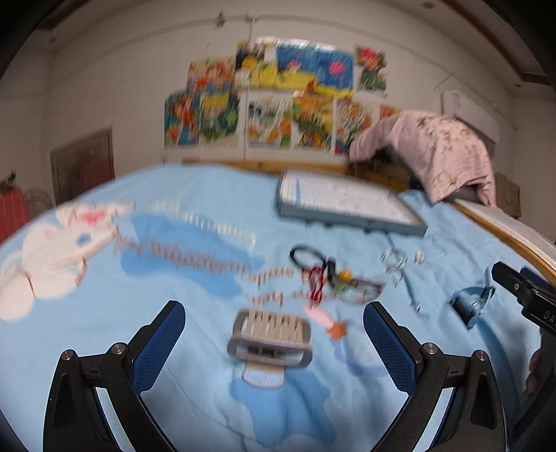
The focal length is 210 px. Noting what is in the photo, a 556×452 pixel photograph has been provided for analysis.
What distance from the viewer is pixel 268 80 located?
1026 millimetres

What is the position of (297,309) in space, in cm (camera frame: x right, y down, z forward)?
(2.4, 7.0, 21.5)

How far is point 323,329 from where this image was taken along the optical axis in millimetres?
187

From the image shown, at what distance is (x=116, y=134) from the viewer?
3.540 feet

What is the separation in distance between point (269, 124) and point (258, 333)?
4.206 ft

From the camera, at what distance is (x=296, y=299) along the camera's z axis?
0.234 m

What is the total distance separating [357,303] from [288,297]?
7.9cm

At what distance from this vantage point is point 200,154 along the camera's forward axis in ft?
3.991

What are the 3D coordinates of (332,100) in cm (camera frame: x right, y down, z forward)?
(35.8, -88.5, 109.2)

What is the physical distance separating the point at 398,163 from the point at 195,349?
992 mm

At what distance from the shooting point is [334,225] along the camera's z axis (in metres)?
0.419

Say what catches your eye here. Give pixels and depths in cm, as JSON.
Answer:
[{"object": "tray", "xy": [344, 205], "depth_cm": 49.9}, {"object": "beige hair clip", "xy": [270, 336], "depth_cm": 13.5}, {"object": "blue bedspread", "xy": [195, 194], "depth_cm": 38.8}]

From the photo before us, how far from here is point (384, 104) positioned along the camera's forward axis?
108.8 cm

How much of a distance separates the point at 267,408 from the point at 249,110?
4.449 feet

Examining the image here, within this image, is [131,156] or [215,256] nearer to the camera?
[215,256]

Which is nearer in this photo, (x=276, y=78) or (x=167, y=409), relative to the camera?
(x=167, y=409)

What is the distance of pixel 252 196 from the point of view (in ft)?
1.503

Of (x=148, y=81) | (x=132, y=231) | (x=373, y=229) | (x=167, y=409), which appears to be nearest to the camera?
(x=167, y=409)
